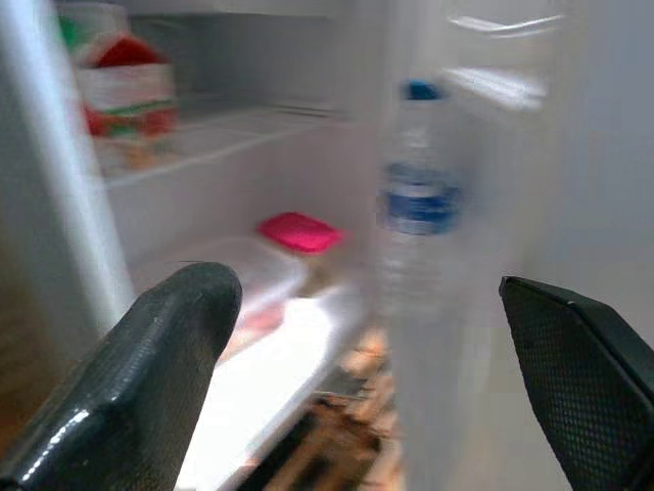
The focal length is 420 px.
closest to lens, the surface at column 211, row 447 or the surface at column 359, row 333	The surface at column 211, row 447.
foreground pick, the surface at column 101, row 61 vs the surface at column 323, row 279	The surface at column 101, row 61.
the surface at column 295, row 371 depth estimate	40 cm.
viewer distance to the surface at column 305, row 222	50 cm.
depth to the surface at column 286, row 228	49 cm.
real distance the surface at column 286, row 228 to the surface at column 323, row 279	7 cm.
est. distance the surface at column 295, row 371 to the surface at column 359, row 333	9 cm.
